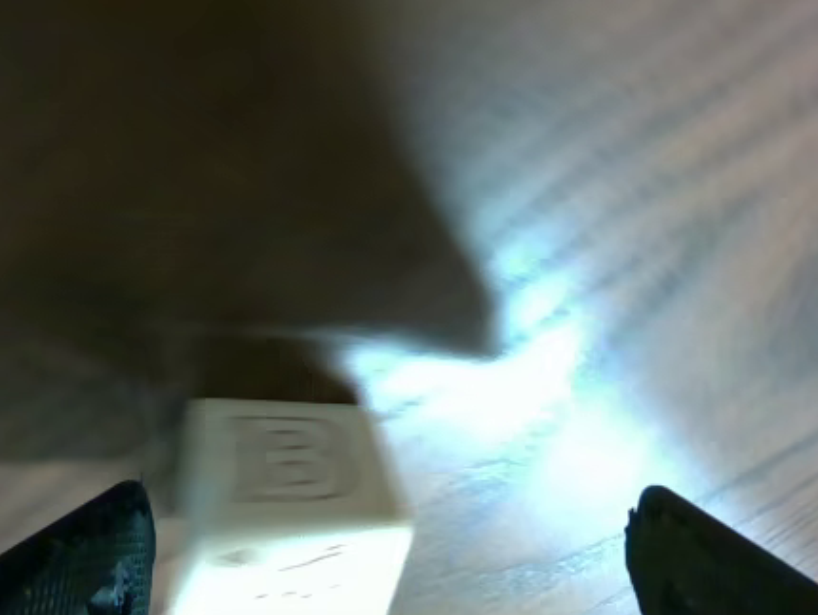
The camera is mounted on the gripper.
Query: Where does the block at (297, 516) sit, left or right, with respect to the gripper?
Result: left
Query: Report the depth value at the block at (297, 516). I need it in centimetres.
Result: 8.4 centimeters
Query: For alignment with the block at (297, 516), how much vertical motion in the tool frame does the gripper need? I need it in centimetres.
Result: 0.8 centimeters up
